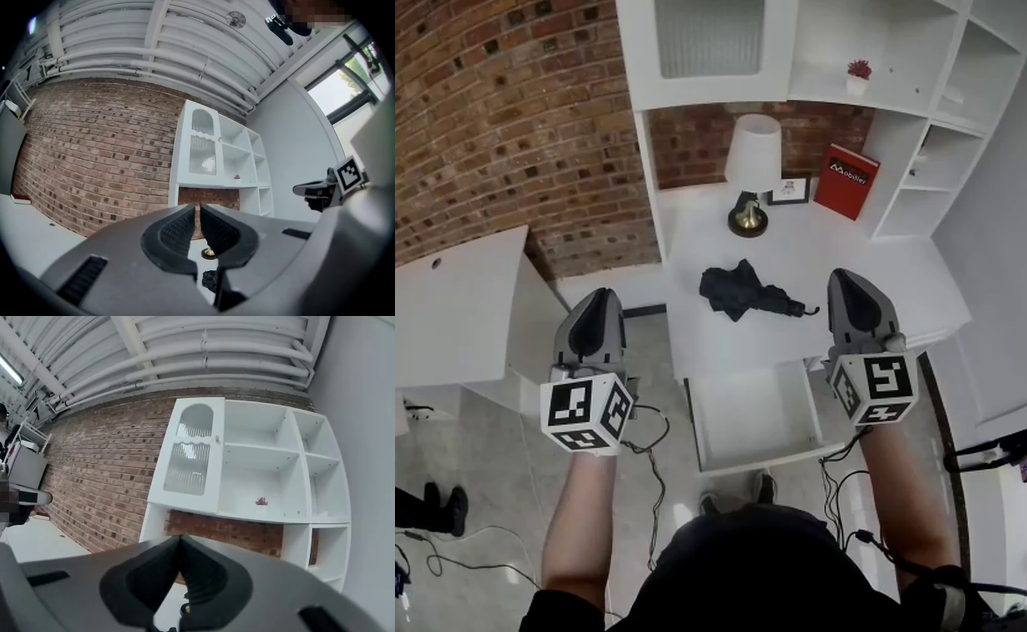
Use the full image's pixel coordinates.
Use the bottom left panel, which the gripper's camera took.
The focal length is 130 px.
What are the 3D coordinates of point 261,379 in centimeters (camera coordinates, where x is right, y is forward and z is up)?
(66.0, 102.7, 92.7)

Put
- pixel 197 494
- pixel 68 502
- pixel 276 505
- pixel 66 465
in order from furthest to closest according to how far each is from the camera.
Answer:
1. pixel 66 465
2. pixel 68 502
3. pixel 276 505
4. pixel 197 494

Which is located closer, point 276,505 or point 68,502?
point 276,505

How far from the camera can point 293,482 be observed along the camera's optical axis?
58.6 cm

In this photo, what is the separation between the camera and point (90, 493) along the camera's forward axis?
926 mm

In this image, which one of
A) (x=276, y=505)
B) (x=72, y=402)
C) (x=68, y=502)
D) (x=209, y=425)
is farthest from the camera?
(x=72, y=402)

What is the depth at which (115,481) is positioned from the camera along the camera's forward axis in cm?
94.1

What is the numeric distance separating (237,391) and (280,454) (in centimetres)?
96.1

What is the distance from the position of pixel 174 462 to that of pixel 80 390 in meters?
2.137

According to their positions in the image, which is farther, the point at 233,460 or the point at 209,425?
the point at 233,460

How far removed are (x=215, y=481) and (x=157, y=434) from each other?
79.1cm

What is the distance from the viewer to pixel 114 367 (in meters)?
0.962

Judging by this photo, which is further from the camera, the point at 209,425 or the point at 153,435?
the point at 153,435

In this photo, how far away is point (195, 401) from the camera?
0.704 metres

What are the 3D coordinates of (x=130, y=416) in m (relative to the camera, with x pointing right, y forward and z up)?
(-0.751, 1.225, 0.663)

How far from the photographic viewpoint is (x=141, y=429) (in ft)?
3.672

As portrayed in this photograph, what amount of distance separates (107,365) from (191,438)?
1978 mm

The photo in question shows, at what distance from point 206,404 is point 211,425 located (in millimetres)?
172

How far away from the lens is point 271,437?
0.851m

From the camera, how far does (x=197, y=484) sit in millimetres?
523

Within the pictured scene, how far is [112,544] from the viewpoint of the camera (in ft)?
2.470

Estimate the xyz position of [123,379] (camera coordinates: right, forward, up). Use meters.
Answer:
(-0.859, 1.141, 1.151)

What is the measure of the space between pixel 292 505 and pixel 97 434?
1896 mm
